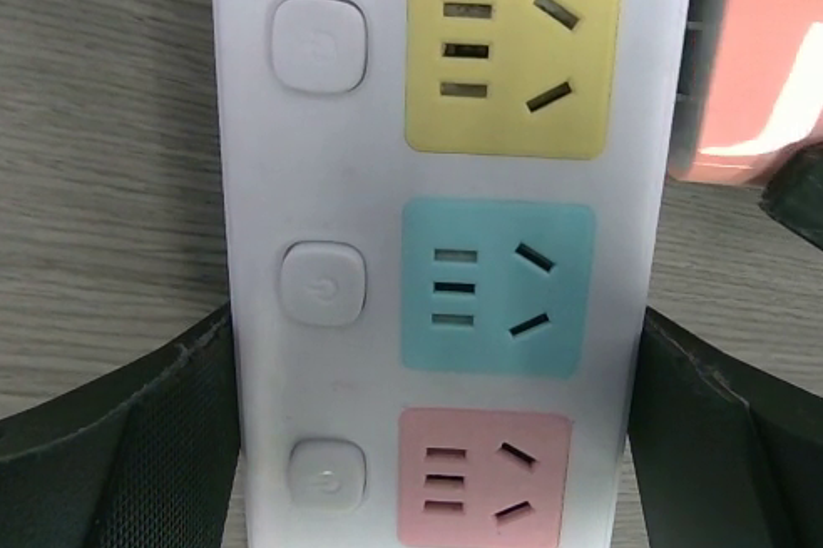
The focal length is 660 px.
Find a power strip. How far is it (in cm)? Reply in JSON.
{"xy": [442, 0], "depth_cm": 10.0}
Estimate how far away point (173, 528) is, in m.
0.100
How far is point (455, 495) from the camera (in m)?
0.132
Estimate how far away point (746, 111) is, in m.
0.108
